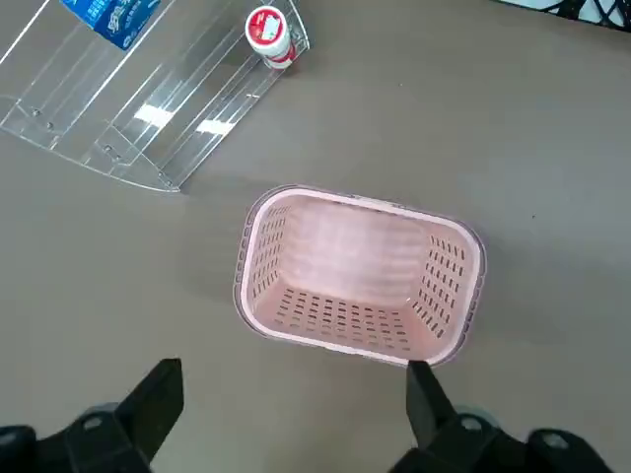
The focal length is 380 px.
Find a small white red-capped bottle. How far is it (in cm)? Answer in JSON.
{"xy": [267, 33], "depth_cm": 48.4}
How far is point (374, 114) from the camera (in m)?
0.61
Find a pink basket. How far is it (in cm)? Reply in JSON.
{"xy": [359, 275], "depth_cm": 64.7}
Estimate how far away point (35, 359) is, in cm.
70.1
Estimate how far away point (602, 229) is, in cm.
62.2
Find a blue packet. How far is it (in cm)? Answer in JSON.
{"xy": [108, 15], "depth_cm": 36.8}
